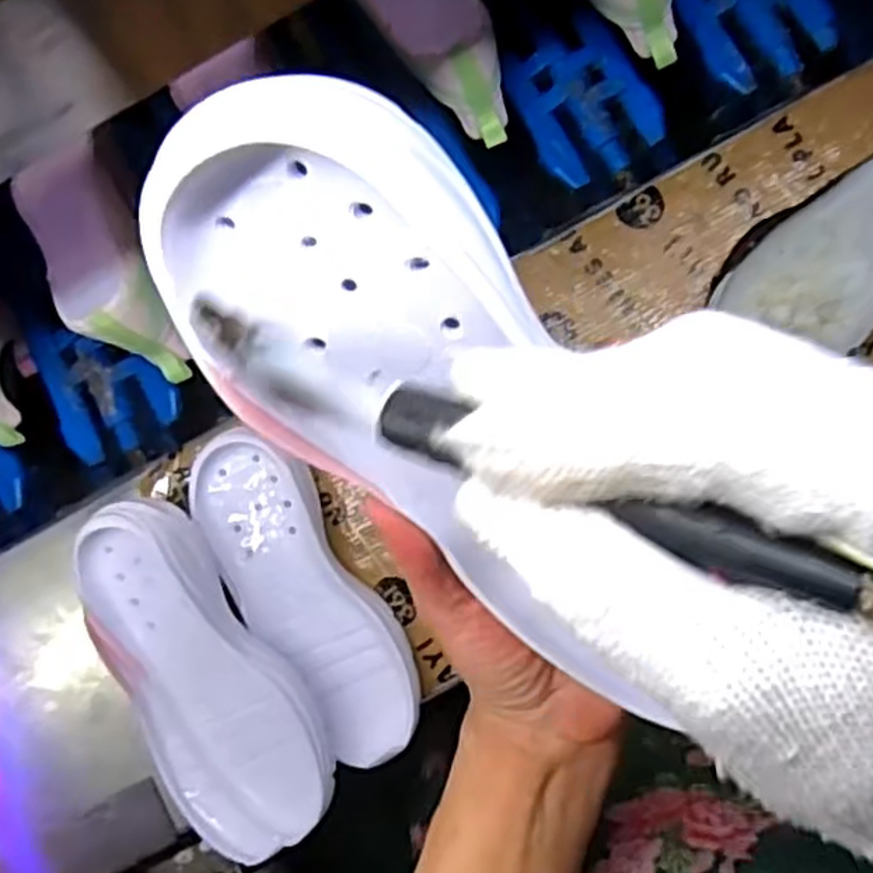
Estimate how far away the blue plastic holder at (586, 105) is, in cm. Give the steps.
Edges: (537, 37), (627, 172)
Physical size: about 11.8 cm
Size in pixels = sqrt((627 - 537)^2 + (172 - 37)^2) = 162 px
Focal length: about 870 px
Distance from the camera = focal length * physical size / size in pixels = 870 * 11.8 / 162 = 63.4 cm
